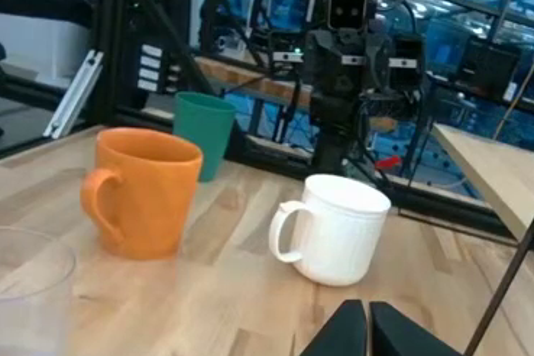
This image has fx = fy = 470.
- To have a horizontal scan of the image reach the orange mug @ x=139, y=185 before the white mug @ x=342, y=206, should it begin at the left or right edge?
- left
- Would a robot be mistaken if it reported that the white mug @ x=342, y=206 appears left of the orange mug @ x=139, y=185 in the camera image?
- yes
